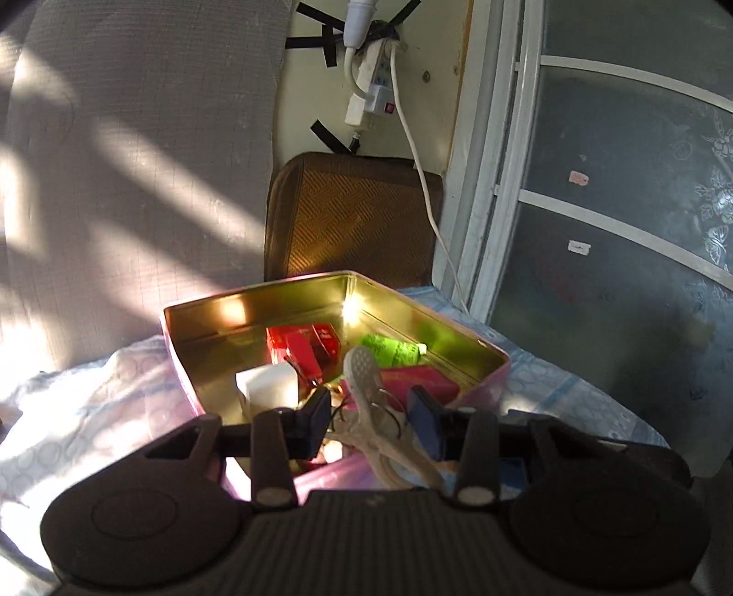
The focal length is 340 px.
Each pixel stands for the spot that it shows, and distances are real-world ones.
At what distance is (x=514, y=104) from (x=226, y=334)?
628 mm

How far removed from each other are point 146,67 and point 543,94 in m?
0.626

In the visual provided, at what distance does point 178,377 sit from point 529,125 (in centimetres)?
66.6

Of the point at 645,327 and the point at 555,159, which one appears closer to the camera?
the point at 645,327

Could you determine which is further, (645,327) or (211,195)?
(645,327)

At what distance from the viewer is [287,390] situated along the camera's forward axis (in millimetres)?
323

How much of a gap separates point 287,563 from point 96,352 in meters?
0.463

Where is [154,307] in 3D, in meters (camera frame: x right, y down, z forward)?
(-0.292, -0.011, 0.383)

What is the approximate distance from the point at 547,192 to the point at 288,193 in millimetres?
437

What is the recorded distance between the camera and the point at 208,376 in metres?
0.366

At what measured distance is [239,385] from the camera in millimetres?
303

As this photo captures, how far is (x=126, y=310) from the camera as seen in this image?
355mm

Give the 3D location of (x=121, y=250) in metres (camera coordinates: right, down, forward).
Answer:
(-0.306, -0.079, 0.323)

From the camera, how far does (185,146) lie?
0.325m

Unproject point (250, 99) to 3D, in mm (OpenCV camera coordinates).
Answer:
(-158, -274, 348)

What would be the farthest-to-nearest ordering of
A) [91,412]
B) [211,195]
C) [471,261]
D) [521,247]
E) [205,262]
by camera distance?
[471,261] → [521,247] → [205,262] → [211,195] → [91,412]

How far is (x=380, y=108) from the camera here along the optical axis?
41.0cm

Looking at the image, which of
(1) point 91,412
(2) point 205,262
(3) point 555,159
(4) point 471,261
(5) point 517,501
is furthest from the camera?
(4) point 471,261

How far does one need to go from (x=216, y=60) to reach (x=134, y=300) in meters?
0.318

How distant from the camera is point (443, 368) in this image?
446mm

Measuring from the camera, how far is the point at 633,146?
382 mm

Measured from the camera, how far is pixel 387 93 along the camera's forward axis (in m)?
0.397
